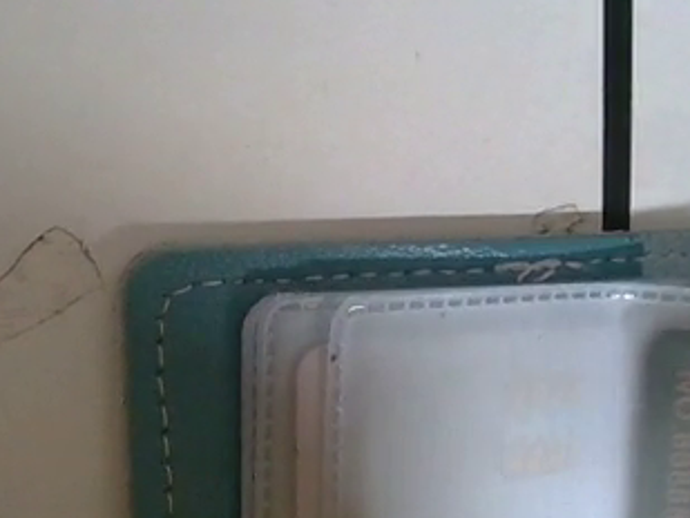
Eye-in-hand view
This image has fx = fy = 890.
- the depth at the spot at pixel [499, 255]?
- 9.5 cm
- How much distance separates the camera from the spot at pixel [394, 307]?
- 8.6 cm
- What depth does the camera see the spot at pixel [101, 110] at?
- 8.2 cm
- Kindly provide the distance between the spot at pixel [3, 351] and the spot at pixel [499, 255].
- 5.0 cm
- What's the z-distance of the spot at pixel [36, 23] from the camera?
- 7.9 cm
- How far from the spot at pixel [101, 110] is the spot at pixel [525, 246]?
- 4.6 cm
